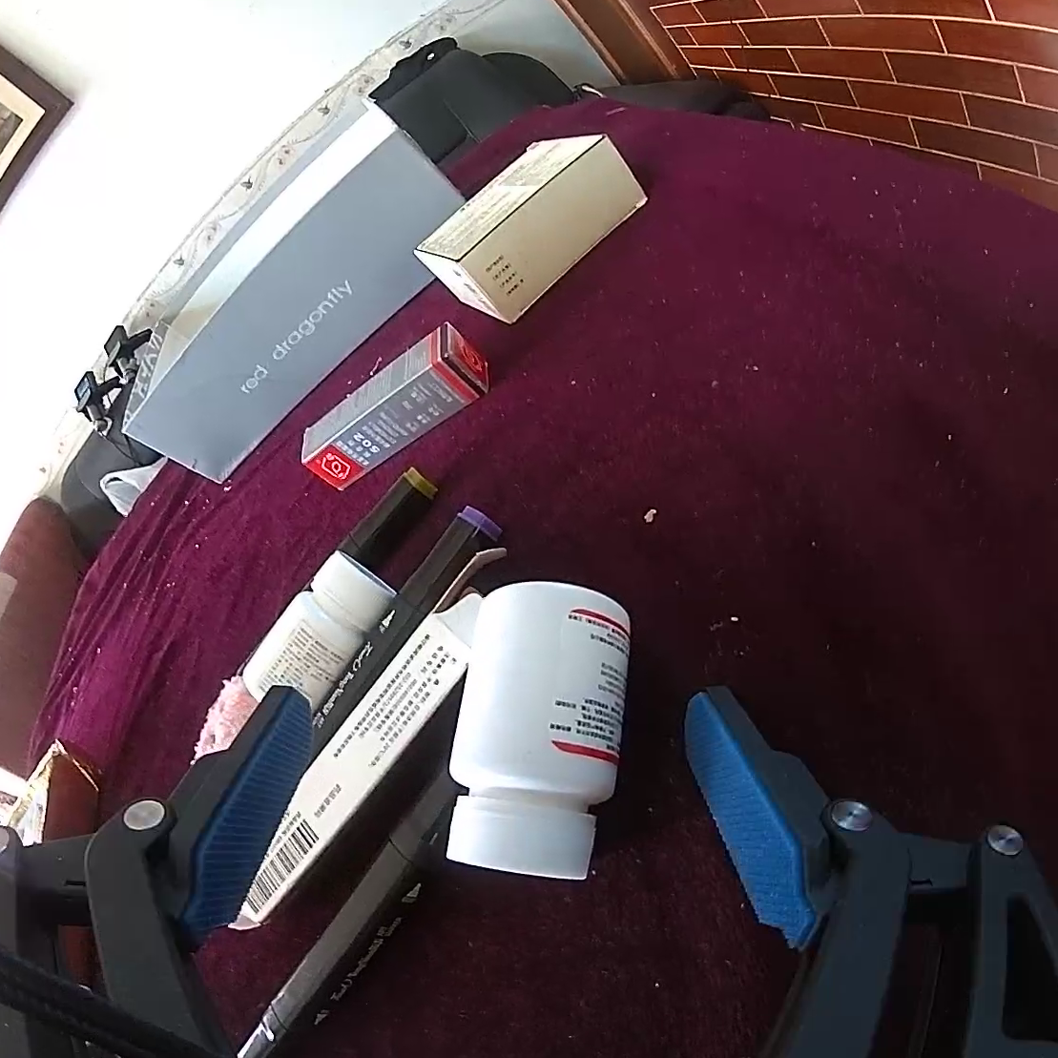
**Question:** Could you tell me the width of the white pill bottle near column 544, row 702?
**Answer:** 1.4 inches

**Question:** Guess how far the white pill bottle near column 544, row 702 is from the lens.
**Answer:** 4.5 inches

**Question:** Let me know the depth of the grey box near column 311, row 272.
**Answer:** 13.1 inches

